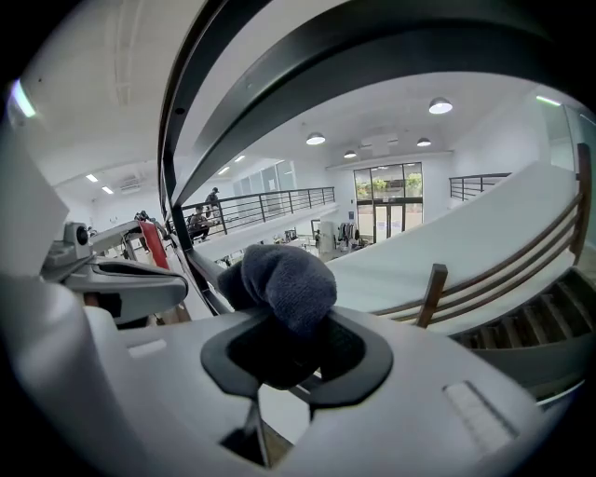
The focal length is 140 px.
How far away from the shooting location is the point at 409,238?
1.224 m

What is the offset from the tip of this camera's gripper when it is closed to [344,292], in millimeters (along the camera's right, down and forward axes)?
(694, 838, 1895)

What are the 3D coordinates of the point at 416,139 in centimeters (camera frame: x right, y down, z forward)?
(508.5, -409.1, 430.7)

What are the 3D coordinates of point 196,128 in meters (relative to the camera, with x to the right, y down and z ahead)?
(-2.357, -2.420, 2.322)

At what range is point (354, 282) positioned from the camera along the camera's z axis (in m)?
1.825

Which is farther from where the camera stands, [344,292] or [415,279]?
[344,292]

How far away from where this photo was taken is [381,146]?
4.551 m

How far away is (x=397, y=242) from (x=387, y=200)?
22.555ft

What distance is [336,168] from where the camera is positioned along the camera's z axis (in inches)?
286.57

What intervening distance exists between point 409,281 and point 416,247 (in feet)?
1.390

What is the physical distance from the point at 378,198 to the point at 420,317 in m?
7.175

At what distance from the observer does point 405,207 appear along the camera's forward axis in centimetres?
628.7

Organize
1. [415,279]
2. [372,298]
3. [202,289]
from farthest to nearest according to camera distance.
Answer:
1. [372,298]
2. [415,279]
3. [202,289]

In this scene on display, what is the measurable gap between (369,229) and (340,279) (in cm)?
689.5

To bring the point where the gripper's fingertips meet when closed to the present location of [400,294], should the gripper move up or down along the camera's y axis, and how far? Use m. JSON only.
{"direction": "down", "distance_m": 0.686}

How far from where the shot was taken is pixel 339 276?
197.9 cm

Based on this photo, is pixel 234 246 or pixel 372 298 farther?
pixel 234 246

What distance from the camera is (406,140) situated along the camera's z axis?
461.1 centimetres

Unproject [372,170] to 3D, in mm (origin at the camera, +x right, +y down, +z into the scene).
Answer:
(3967, -3473, 6771)

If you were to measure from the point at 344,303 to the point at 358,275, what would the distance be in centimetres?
63.6

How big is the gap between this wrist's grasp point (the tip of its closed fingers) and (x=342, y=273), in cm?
199.4

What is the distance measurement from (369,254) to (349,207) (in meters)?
6.922

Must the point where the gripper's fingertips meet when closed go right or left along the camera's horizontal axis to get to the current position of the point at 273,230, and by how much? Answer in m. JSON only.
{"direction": "left", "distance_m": 0.790}

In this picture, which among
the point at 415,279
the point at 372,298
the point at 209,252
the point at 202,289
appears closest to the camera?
the point at 202,289

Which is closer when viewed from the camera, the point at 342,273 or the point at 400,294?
the point at 400,294

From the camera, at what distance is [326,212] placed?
7.027 meters

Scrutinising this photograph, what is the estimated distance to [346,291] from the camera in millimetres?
1961
